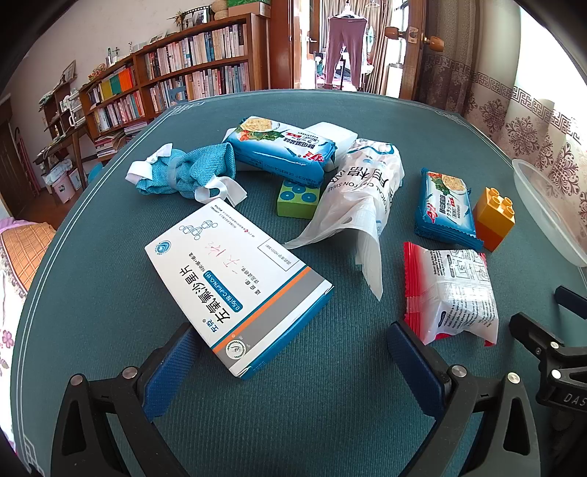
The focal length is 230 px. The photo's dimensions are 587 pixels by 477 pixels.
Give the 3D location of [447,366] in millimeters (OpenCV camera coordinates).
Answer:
(59, 42, 65)

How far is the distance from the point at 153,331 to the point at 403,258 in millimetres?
166

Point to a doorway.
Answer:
[345, 44]

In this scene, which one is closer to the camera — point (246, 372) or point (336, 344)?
point (246, 372)

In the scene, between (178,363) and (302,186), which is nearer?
(178,363)

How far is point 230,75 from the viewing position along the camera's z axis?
3.000 feet

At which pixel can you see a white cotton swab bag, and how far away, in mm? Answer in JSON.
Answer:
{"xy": [363, 191], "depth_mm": 115}

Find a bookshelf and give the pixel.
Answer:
[176, 77]

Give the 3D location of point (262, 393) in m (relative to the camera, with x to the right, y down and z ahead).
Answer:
(-0.016, 0.065, 0.094)

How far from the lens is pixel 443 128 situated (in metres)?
0.316

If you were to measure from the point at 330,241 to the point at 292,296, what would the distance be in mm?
58

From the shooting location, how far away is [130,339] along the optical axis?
10.5cm

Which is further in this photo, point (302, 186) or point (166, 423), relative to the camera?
point (302, 186)

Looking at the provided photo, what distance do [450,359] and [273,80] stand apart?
147.9cm

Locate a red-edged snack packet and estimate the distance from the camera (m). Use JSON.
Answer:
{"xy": [455, 294], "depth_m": 0.095}

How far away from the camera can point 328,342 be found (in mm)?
109

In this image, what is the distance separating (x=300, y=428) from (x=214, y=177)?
160mm

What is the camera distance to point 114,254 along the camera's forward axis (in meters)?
0.145

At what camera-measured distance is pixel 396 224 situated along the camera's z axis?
159mm

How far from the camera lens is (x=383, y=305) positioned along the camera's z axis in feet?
0.396

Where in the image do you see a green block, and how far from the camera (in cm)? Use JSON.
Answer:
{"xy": [297, 198], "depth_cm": 15.4}

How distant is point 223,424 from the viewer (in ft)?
0.272
